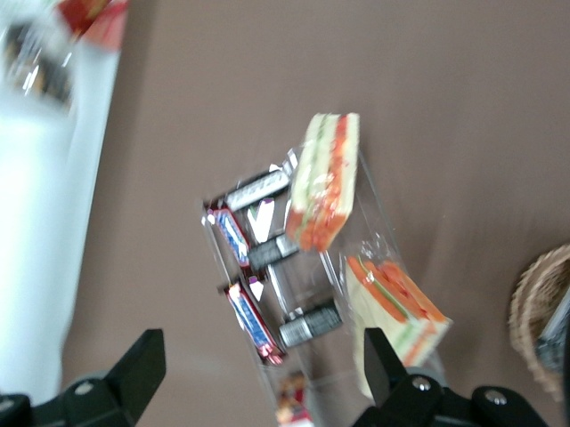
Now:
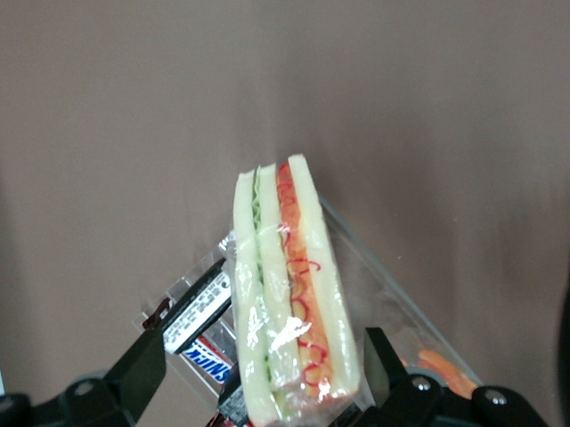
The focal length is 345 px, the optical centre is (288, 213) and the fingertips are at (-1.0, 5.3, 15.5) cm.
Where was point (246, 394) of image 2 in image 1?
[295, 200]
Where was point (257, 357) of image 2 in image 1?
[305, 186]
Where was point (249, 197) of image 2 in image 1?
[318, 125]
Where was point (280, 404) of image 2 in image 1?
[310, 205]
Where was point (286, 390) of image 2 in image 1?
[315, 201]
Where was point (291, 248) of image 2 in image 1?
[336, 153]
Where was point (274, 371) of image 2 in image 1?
[311, 191]
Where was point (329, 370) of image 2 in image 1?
[338, 199]
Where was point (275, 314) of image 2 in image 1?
[318, 171]
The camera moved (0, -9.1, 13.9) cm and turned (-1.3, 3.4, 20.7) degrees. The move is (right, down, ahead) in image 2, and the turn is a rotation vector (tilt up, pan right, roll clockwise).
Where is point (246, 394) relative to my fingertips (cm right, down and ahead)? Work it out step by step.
Match in image 1: (295, 200)
Lens distortion: small
Corrected for the turn = (295, 200) rotated by (1.3, -3.4, -20.7) degrees = (268, 194)
Shift in y = 194 - 394 = -200 px
Pixels from centre = 194 - 213 = -19 px
Depth = (focal length * move down - pixels from centre * move ahead) / shift = (345 * (-9.1) - (-19) * 13.9) / (-200) = (-3139.5 - (-264.1)) / (-200) = -2875.4 / (-200) = 14.4 cm
Right of the camera = (x - centre x) * depth / focal length = (246 - 288) * 14.4 / 345 = -1.8 cm
Down from the camera = (y - centre y) * depth / focal length = (394 - 213) * 14.4 / 345 = 7.6 cm
From the fingertips = (right, down, depth) - fingertips = (-1.8, 7.6, 14.4) - (-1.0, 5.3, 15.5) = (-0.8, 2.3, -1.1) cm
Between the fingers? no
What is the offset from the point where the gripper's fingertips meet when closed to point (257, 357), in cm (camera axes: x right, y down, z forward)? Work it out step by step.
Match in image 1: (305, 186)
Lens distortion: small
Corrected for the turn = (305, 186) rotated by (1.3, -3.4, -20.7) degrees = (273, 178)
Shift in y = 178 - 357 = -179 px
Pixels from centre = 178 - 213 = -35 px
Depth = (focal length * move down - pixels from centre * move ahead) / shift = (345 * (-9.1) - (-35) * 13.9) / (-179) = (-3139.5 - (-486.5)) / (-179) = -2653 / (-179) = 14.8 cm
Right of the camera = (x - centre x) * depth / focal length = (257 - 288) * 14.8 / 345 = -1.3 cm
Down from the camera = (y - centre y) * depth / focal length = (357 - 213) * 14.8 / 345 = 6.2 cm
From the fingertips = (right, down, depth) - fingertips = (-1.3, 6.2, 14.8) - (-1.0, 5.3, 15.5) = (-0.3, 0.9, -0.7) cm
Between the fingers? yes
